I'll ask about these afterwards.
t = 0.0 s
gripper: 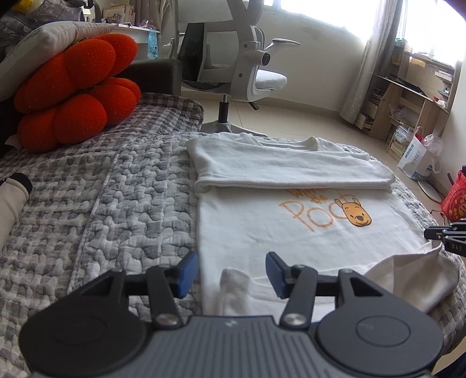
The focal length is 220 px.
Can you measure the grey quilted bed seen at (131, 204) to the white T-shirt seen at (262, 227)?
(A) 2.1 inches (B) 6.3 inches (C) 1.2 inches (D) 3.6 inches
(B) 6.3 inches
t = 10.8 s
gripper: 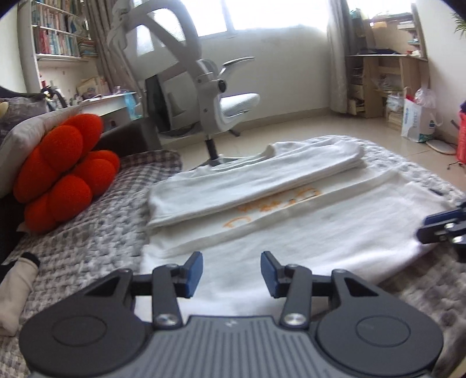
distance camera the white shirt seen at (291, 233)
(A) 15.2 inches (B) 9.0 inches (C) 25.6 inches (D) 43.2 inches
(B) 9.0 inches
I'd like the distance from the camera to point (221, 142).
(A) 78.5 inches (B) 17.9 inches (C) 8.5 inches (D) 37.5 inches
(A) 78.5 inches
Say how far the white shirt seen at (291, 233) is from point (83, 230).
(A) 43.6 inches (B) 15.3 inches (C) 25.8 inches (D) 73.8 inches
(B) 15.3 inches
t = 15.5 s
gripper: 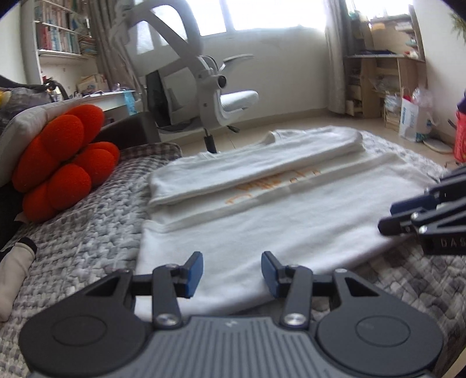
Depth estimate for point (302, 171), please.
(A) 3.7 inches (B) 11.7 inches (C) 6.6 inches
(B) 11.7 inches
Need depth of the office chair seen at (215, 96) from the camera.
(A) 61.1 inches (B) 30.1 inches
(B) 30.1 inches
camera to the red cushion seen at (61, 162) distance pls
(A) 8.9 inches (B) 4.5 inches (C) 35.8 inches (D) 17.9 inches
(D) 17.9 inches
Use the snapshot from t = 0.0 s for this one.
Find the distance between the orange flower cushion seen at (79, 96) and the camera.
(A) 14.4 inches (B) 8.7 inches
(A) 14.4 inches
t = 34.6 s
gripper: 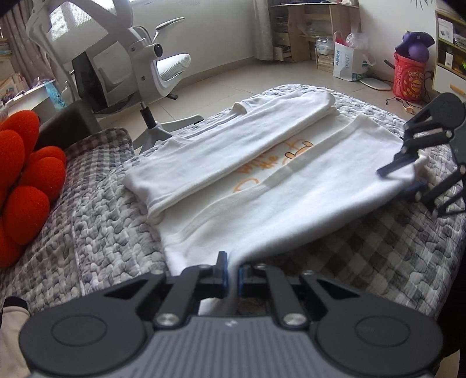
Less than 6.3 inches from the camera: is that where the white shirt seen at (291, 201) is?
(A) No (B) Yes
(A) No
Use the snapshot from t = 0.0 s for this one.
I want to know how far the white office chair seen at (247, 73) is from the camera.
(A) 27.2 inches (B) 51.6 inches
(A) 27.2 inches
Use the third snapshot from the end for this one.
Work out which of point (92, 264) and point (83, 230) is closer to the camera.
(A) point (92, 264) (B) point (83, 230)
(A) point (92, 264)
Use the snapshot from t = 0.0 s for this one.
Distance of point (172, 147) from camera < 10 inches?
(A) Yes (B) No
(B) No
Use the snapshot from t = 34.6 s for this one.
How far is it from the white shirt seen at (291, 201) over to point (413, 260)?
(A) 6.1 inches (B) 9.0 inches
(A) 6.1 inches
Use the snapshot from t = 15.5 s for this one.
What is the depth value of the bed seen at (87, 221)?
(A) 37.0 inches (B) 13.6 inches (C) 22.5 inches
(B) 13.6 inches
